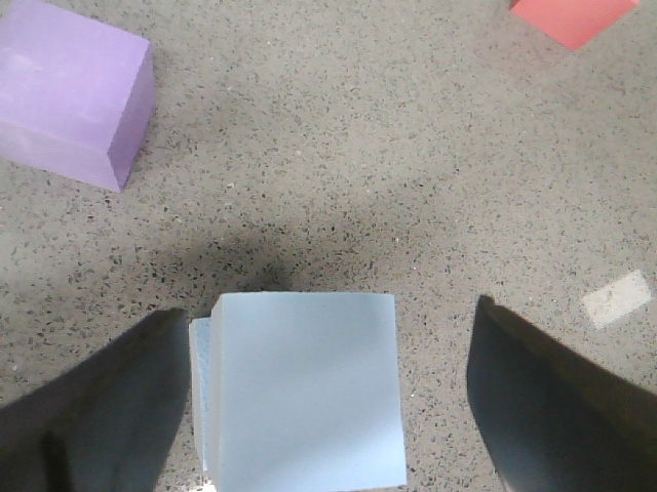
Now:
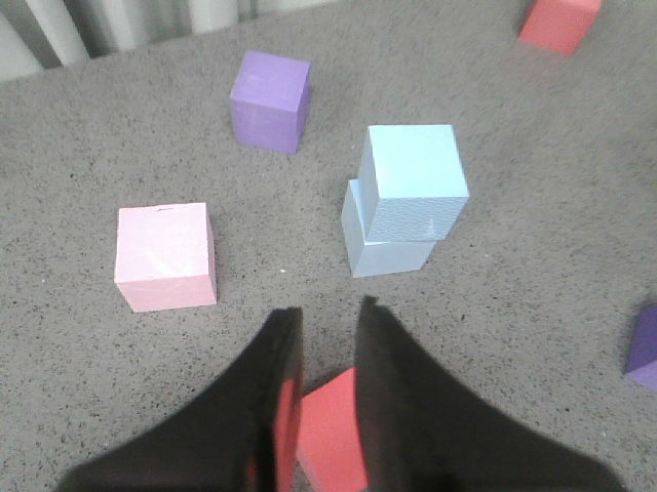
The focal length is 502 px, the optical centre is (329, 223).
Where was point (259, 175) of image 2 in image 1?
[45, 234]
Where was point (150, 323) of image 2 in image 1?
out of view
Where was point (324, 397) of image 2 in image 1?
out of view
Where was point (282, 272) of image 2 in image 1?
hidden
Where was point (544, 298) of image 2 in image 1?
[479, 470]
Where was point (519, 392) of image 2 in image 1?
out of view
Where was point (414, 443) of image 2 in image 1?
on the gripper
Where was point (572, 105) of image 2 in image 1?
[564, 137]
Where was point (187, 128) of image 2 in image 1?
out of view
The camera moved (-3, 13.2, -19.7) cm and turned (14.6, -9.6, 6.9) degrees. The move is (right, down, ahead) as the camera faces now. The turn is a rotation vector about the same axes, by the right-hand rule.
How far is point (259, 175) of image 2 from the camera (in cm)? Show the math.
In image 1: (45, 234)
Lens distortion: small
With the camera's turn undone = (45, 234) rotated by (-14.6, 9.6, -6.9) degrees = (148, 388)
Parallax in y = 388 - 175 = 213 px
Pixels from centre = 388 - 223 = 165 px
Depth = (focal length * move down - pixels from centre * move ahead) / parallax = (502 * 13.2 - 165 * (-19.7)) / 213 = (6626.4 - (-3250.5)) / 213 = 9876.9 / 213 = 46.4 cm
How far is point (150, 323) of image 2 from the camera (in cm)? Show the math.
In image 1: out of view, so can't triangulate
Estimated depth ~ 38.8 cm
